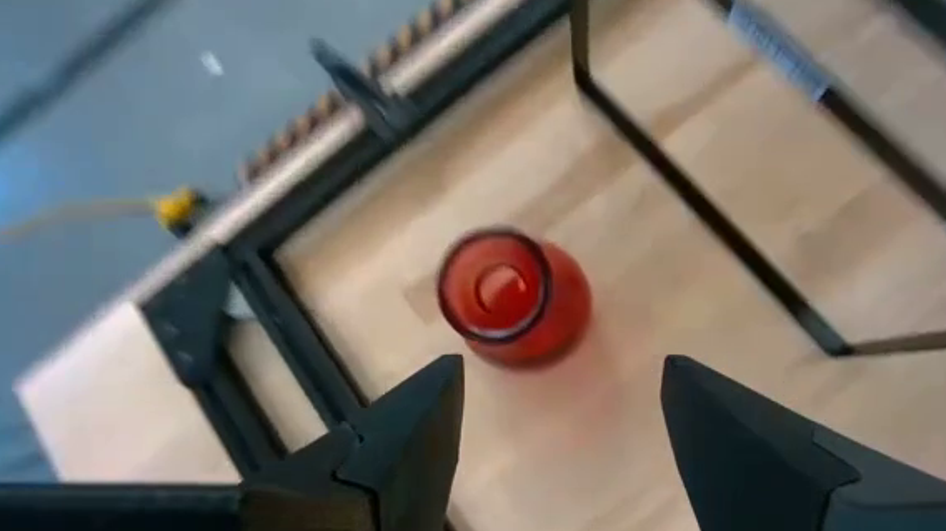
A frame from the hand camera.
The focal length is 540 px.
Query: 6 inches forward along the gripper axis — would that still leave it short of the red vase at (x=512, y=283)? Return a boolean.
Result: False
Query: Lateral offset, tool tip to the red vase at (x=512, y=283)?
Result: Left by 14 millimeters.
